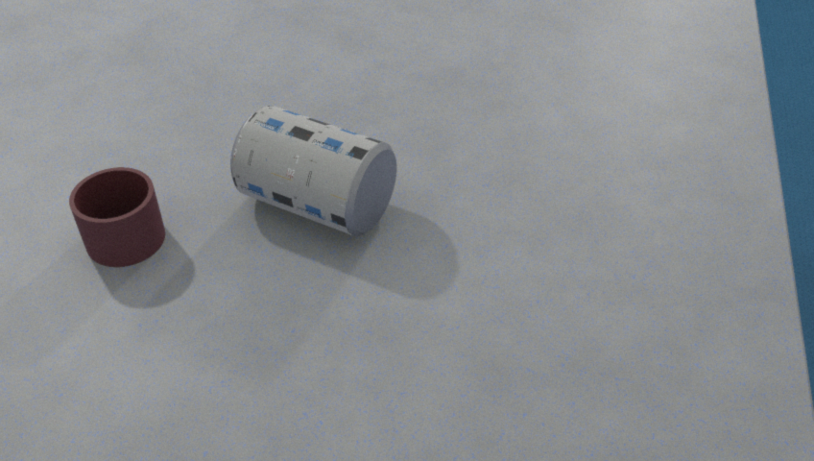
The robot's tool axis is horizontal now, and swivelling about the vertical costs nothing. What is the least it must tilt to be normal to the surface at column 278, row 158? 44°
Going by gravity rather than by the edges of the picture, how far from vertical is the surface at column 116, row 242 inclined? 0°
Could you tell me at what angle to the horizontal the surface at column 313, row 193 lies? 71°
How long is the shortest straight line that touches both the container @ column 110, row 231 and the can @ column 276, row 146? 6 centimetres
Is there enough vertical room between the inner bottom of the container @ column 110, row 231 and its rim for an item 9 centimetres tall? No
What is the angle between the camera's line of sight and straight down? 46°
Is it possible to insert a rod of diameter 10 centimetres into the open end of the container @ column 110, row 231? No
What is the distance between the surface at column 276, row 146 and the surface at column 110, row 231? 13 centimetres
